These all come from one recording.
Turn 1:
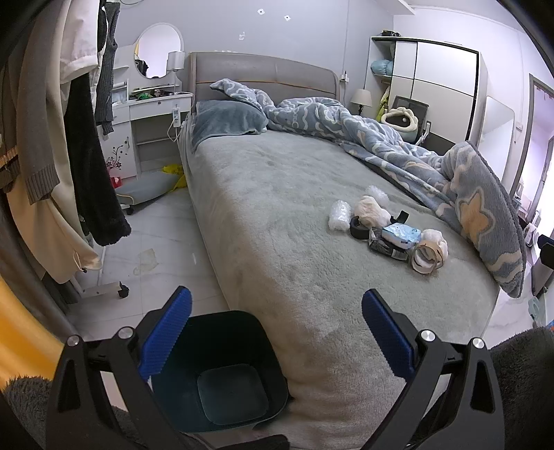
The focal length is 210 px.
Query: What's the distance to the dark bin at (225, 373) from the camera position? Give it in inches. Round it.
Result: approx. 19 in
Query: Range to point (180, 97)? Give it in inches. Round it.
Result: approx. 49 in
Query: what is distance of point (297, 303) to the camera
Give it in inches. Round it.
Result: approx. 10 in
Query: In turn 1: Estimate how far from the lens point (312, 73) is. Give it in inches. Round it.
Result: approx. 67 in
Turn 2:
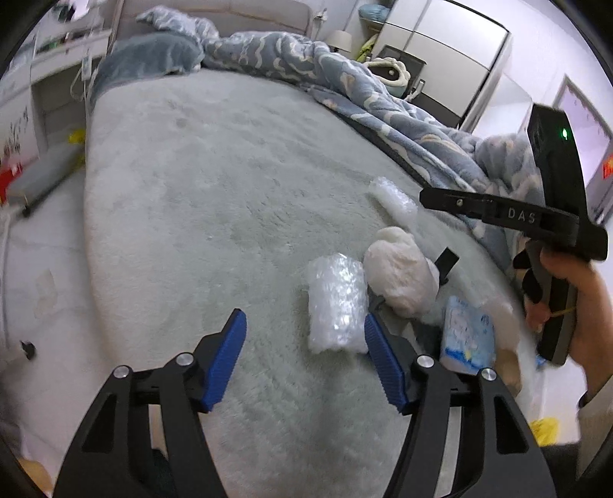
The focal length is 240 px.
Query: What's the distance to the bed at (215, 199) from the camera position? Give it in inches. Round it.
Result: approx. 8 in
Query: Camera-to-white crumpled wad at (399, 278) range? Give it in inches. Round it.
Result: approx. 6 in
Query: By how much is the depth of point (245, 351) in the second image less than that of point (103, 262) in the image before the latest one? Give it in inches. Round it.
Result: 25 in
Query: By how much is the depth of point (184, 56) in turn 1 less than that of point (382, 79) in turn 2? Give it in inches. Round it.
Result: 8 in
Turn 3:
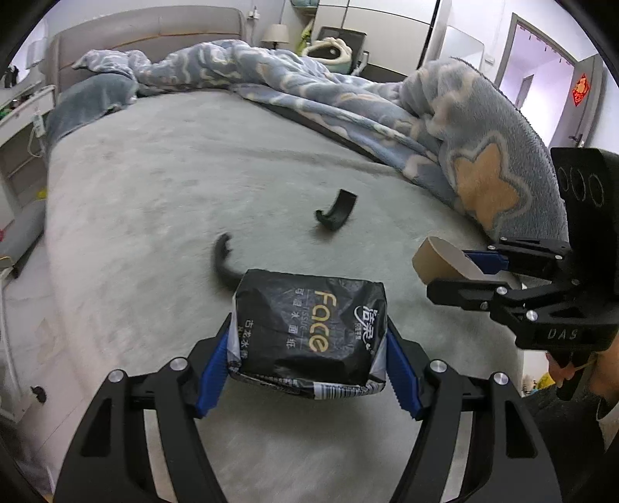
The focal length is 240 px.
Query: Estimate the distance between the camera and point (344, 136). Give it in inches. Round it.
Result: approx. 15 in
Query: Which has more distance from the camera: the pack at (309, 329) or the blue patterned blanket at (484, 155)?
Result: the blue patterned blanket
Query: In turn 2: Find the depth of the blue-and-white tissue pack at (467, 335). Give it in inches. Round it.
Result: approx. 5 in
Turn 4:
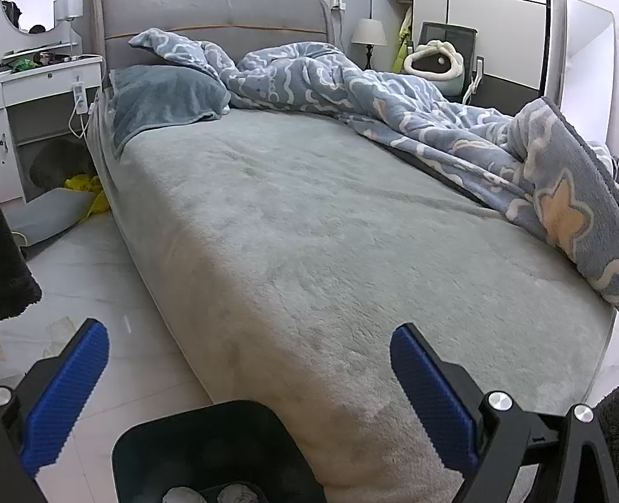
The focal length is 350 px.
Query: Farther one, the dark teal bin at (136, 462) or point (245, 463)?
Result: point (245, 463)
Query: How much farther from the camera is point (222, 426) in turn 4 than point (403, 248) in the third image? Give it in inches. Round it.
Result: 8 in
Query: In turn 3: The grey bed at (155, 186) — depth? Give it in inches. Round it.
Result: approx. 9 in
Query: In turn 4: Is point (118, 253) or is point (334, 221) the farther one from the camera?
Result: point (118, 253)
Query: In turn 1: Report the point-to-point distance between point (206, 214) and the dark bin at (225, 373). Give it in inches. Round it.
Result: approx. 20 in
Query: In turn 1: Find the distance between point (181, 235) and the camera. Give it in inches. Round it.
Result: approx. 39 in
